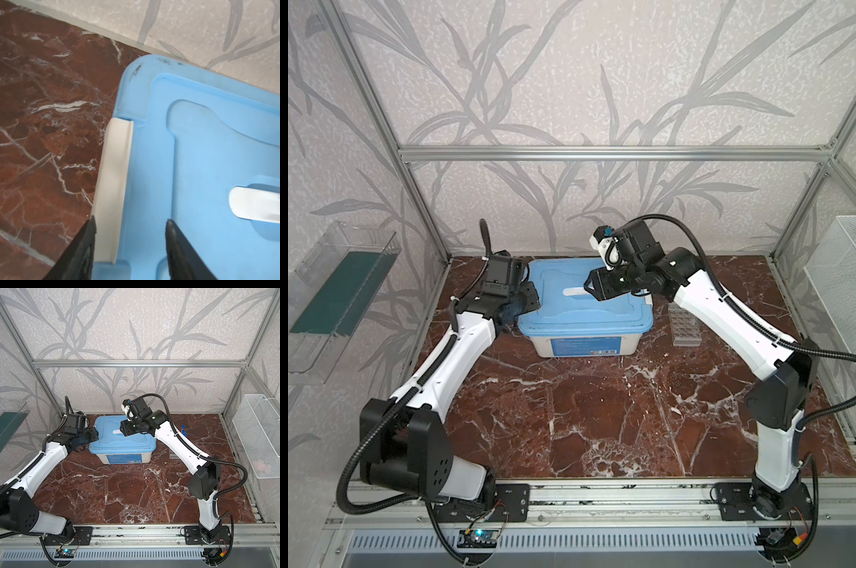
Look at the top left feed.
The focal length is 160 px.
how far should the hand go to the side and up or down to be in front of the white latch at pixel (114, 181)
Answer: left 0.010 m, up 0.010 m
Compute the distance along the gripper's forward axis from the finger tips to the white latch at pixel (114, 181).
Answer: 0.030 m
